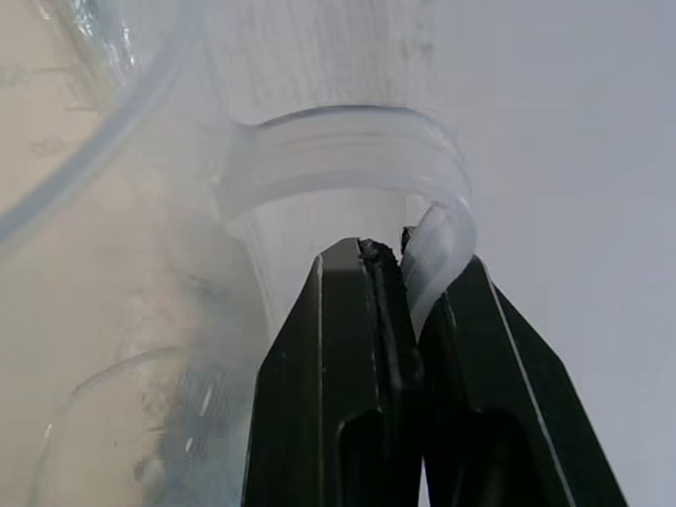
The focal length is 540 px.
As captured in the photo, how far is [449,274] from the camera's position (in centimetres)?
6.8

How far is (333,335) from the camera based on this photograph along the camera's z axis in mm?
63

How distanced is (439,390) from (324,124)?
0.04 metres

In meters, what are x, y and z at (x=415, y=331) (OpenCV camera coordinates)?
(0.010, 0.010, 0.069)

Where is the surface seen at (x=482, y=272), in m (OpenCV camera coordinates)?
(0.018, 0.002, 0.070)

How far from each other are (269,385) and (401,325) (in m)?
0.02

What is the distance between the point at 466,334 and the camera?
64mm

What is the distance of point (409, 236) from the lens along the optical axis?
0.08 meters

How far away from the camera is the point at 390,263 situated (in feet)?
0.24

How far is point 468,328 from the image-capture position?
0.06 meters

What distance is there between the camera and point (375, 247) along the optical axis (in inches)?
2.90

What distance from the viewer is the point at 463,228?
6.5 cm

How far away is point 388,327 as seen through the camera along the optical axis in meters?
0.07

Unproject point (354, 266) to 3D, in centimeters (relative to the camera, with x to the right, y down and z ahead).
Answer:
(0.2, 0.2, 7.0)
